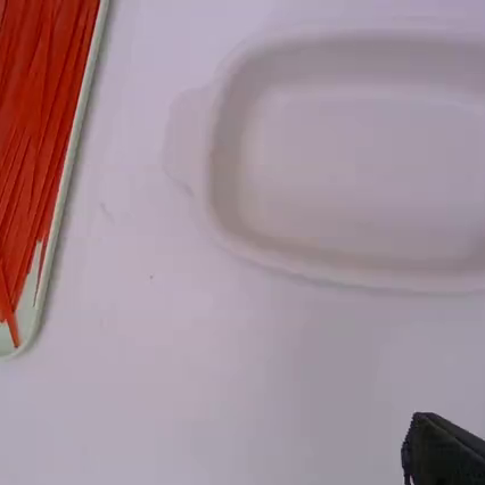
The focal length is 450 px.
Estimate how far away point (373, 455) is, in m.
0.28
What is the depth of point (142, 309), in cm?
32.0
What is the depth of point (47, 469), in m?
0.34
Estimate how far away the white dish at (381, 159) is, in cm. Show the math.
Real size ~ 14.6 cm
Edge pixels: (360, 285), (363, 32)
Size in pixels = sqrt((363 - 360)**2 + (285 - 32)**2) = 253 px
Depth = focal length * real size / size in pixels = 450 * 14.6 / 253 = 26.0 cm
